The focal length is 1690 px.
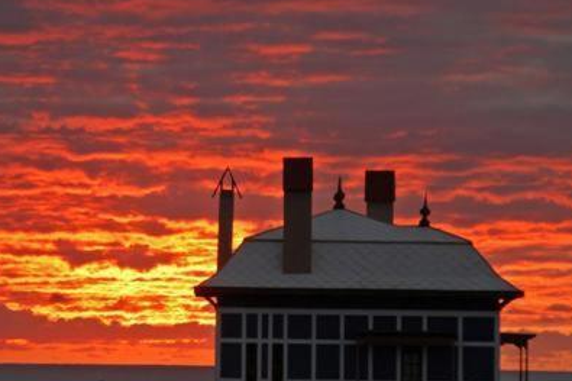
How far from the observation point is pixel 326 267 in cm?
6186

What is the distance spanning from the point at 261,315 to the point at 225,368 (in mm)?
2308

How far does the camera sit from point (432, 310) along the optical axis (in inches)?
2400

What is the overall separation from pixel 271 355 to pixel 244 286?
267 centimetres

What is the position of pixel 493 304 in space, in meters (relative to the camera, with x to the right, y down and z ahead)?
(7.44, 4.12, 61.16)

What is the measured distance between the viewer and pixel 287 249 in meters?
61.7

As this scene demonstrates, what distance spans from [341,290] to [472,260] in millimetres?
5787

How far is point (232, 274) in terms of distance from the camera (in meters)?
61.0

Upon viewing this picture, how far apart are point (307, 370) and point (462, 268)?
6.96 metres

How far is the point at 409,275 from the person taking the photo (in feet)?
203

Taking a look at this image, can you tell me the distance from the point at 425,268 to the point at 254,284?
656cm

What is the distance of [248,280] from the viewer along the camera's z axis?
60729 millimetres

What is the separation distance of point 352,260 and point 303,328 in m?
3.46

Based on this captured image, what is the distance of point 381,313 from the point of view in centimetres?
6079

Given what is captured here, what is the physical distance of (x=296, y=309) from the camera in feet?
199

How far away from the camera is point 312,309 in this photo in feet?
199

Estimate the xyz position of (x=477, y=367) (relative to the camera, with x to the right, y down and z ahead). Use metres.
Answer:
(6.84, 6.32, 60.83)

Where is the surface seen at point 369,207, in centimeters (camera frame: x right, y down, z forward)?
(348, 72, 7031)
